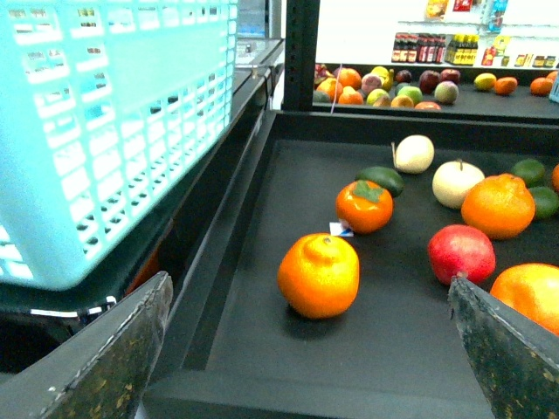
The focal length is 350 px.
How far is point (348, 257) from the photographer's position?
1.324 ft

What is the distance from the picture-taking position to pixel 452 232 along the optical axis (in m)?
0.461

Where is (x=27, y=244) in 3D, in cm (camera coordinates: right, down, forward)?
(-13.5, 1.7, 18.6)

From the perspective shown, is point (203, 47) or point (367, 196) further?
point (367, 196)

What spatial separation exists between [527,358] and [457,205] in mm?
621

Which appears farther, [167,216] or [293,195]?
[293,195]

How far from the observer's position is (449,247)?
444 mm

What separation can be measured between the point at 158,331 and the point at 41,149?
0.429 ft

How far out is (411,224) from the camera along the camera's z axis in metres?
0.609

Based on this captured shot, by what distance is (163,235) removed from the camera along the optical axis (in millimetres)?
296

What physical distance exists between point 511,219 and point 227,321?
444 mm

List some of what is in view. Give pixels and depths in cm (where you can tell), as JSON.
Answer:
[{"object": "teal basket", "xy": [106, 113]}, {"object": "orange fruit", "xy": [320, 274], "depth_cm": 38.7}]

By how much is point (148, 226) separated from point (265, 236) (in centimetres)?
28.8

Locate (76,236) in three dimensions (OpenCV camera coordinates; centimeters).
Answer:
(-12.1, 1.4, 20.7)

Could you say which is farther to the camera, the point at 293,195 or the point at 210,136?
the point at 293,195

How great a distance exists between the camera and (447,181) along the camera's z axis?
628 millimetres

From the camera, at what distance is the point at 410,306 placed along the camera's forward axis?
0.435 meters

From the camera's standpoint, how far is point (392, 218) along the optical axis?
2.054 feet
